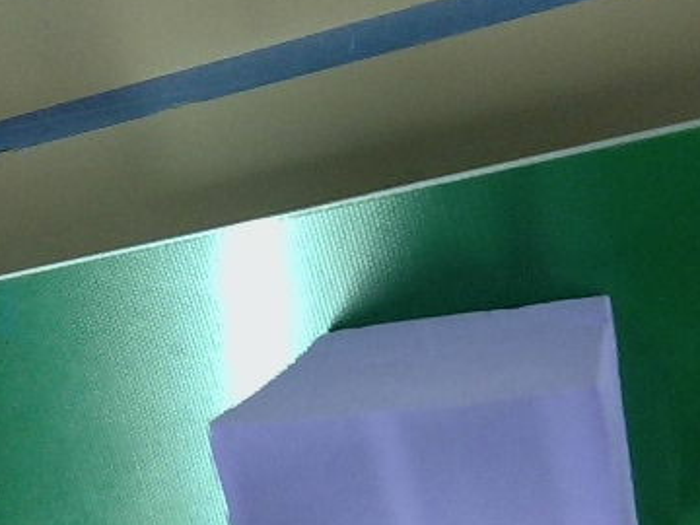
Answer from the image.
shallower of the spot at pixel (331, 90) and the spot at pixel (450, 350) ... the spot at pixel (450, 350)
which farther the spot at pixel (247, 158) vs the spot at pixel (662, 253) ... the spot at pixel (247, 158)
sensor-to-spot at pixel (247, 247) distance ... 7.7 inches
